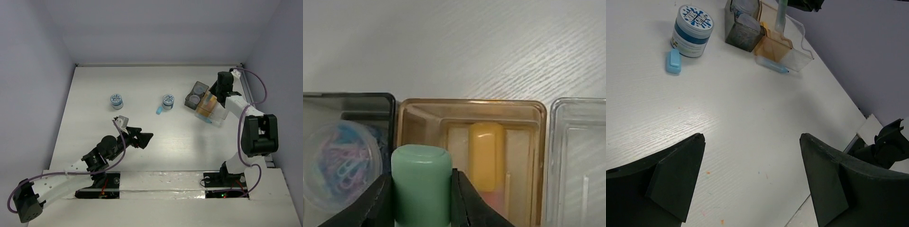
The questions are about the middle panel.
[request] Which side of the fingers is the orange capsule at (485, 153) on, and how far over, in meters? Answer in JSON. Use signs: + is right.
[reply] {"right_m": 0.037}
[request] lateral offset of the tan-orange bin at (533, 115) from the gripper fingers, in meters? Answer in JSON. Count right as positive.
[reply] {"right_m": 0.057}
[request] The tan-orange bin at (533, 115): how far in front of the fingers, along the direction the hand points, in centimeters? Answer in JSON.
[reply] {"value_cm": 4.8}
